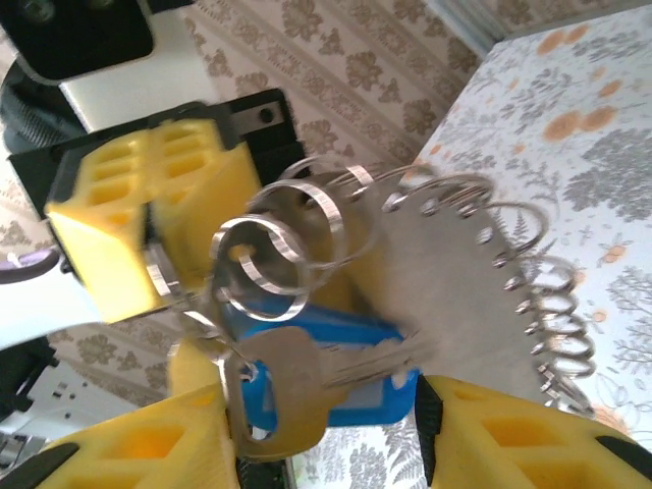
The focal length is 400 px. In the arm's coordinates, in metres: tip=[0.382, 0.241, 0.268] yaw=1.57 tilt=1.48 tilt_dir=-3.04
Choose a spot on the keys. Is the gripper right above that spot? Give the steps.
Keys: at (326, 372)
Going straight down, the gripper lands at: (334, 395)
Gap right in the picture ≈ 0.005 m (measured in the arm's xy plane; from this camera angle, the point appears left of the landing spot)
Gap up in the picture ≈ 0.000 m
Picture right, in the arm's axes = (cos(yaw), sin(yaw)) = (cos(1.57), sin(1.57)) = (0.001, 1.000)
Picture up, in the arm's axes = (-sin(yaw), cos(yaw)) = (-1.000, 0.001)
Move = gap right · picture right + gap up · picture up = 0.005 · (0.001, 1.000) + 0.000 · (-1.000, 0.001) = (0.000, 0.005) m
New position = tip + move = (0.382, 0.241) + (0.000, 0.005) = (0.382, 0.246) m
Length of the move = √(0.000² + 0.005²) = 0.005 m
Lined up (within 0.02 m)? 0.005 < 0.02, so yes
